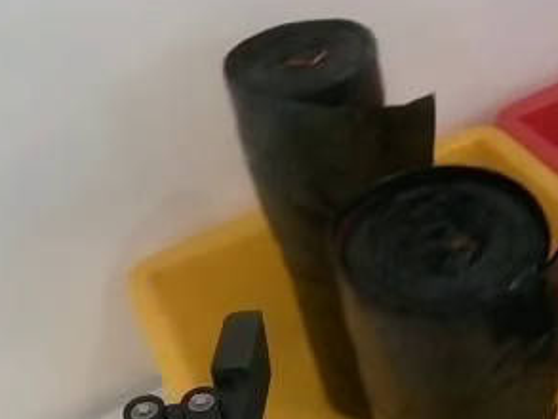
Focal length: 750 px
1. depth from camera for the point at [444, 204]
Roughly 15.8 centimeters
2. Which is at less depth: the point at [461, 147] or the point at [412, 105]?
The point at [412, 105]
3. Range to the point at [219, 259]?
Roughly 31.9 centimeters
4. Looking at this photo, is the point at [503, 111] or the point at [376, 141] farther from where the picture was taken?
The point at [503, 111]
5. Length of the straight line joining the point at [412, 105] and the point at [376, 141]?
Roughly 1.5 centimeters
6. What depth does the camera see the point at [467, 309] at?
Roughly 13.2 centimeters
